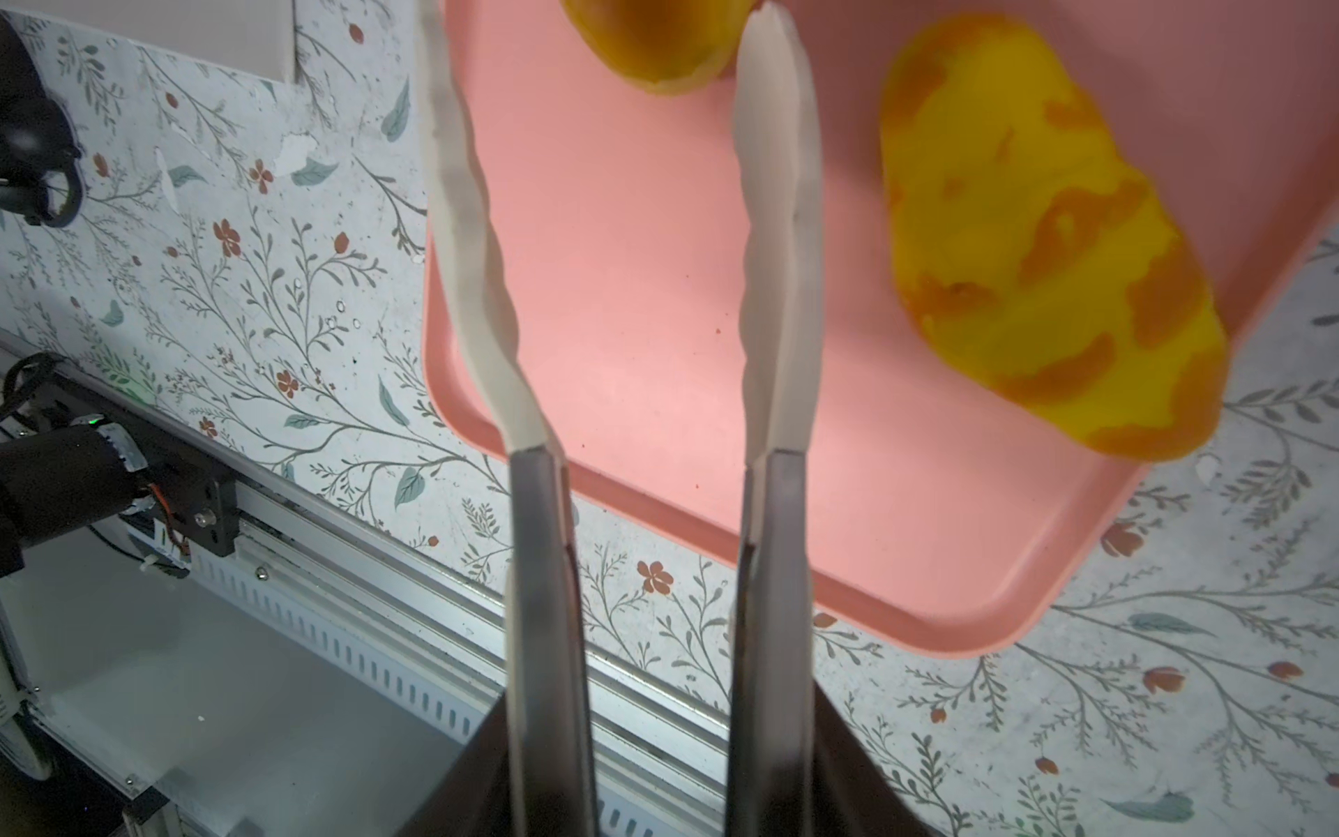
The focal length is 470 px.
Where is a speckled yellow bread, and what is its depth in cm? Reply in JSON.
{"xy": [1043, 246], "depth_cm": 11.3}
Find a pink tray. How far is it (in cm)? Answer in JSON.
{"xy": [653, 290], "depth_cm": 18.5}
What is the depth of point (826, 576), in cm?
19.7
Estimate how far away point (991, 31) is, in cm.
11.7
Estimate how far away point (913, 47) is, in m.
0.127
